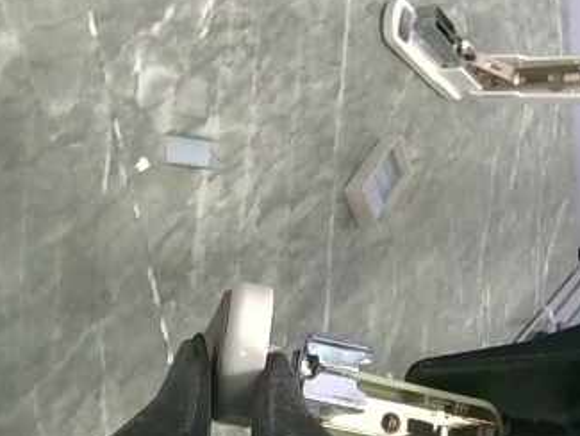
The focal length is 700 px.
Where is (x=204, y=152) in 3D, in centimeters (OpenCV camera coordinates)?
(-3.9, -2.9, 31.7)

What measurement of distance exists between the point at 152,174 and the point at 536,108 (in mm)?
474

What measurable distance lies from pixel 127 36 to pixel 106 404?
147mm

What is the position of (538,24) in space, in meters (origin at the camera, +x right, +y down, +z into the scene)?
(0.226, -0.176, 0.659)

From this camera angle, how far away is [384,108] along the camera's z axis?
0.44 meters

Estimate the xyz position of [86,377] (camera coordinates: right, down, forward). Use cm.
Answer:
(-8.0, 6.2, 26.7)

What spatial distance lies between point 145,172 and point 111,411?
9.9 centimetres

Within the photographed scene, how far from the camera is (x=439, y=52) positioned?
455mm

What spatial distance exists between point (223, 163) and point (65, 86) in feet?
0.29

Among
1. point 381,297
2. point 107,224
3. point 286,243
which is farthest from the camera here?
point 381,297

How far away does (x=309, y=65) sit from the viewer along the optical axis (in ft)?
1.25

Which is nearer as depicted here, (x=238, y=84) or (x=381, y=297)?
(x=238, y=84)

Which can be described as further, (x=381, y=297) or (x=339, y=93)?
(x=381, y=297)

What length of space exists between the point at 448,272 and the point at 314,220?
17.7 centimetres

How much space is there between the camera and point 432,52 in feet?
1.50

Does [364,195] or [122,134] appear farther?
[364,195]

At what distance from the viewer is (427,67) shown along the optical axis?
46.7 cm

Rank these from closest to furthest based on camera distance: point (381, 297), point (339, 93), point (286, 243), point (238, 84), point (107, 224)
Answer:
point (107, 224)
point (238, 84)
point (286, 243)
point (339, 93)
point (381, 297)

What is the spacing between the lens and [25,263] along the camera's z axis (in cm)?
24.7

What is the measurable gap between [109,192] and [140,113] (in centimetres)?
3.6

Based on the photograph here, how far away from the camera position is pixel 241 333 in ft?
0.43

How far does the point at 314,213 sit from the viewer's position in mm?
386

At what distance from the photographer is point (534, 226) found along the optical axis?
26.29 inches
